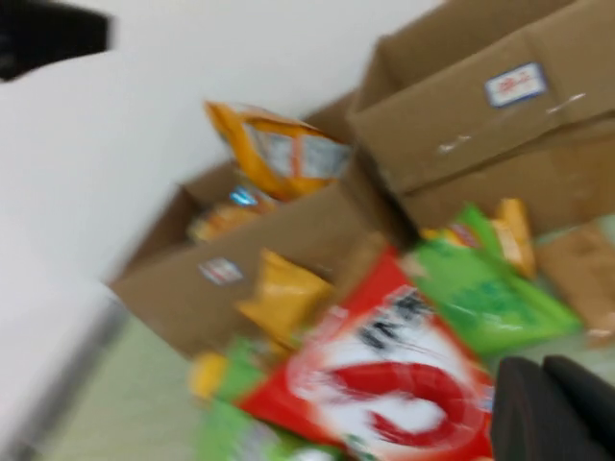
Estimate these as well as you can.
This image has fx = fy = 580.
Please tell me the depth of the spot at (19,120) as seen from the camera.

Approximately 75.6 cm.

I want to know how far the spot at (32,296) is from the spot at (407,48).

That's roughly 72.3 cm.

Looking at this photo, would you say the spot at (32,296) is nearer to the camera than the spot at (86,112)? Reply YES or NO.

NO

